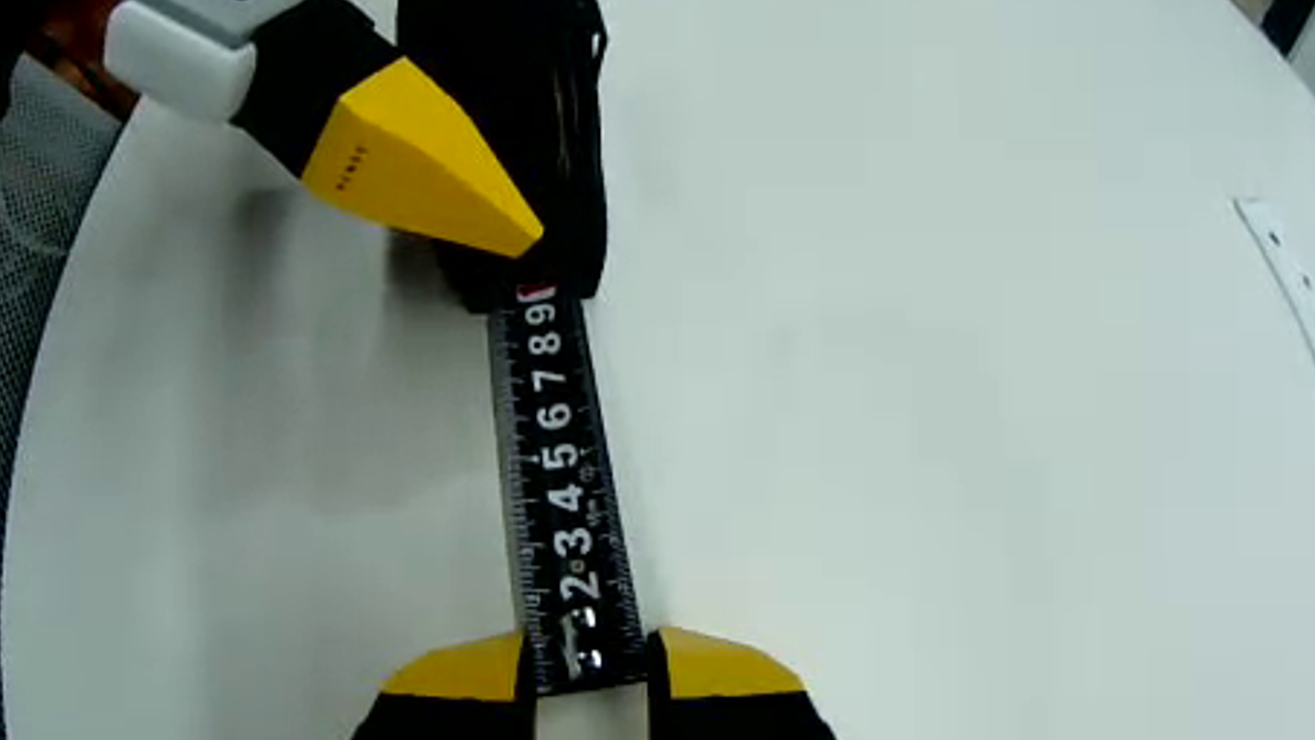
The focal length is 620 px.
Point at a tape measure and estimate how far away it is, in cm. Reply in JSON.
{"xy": [573, 573], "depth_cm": 11.9}
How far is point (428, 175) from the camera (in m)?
0.108
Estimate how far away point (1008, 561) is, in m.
0.125
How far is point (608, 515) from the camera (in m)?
0.125
